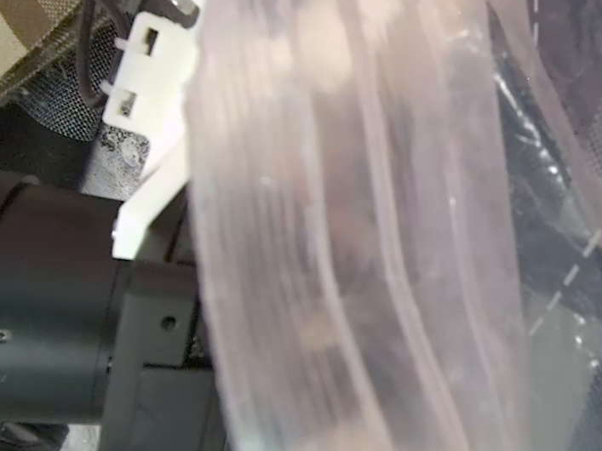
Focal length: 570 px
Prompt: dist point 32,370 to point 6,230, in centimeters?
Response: 3.5 centimeters

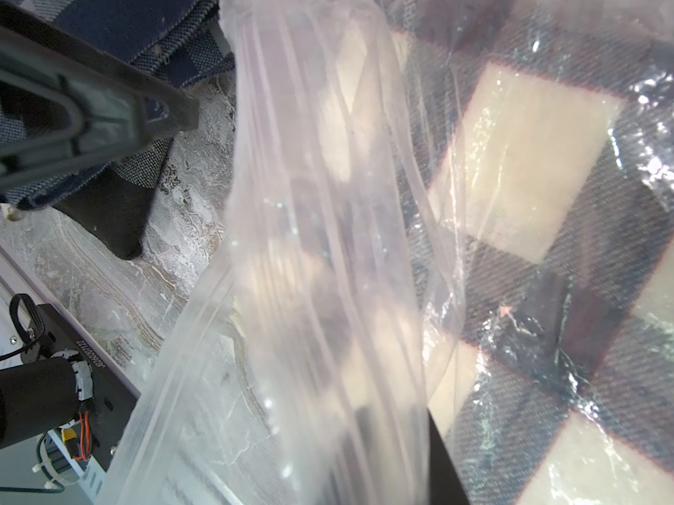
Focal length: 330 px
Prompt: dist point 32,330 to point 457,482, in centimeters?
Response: 49.1 centimeters

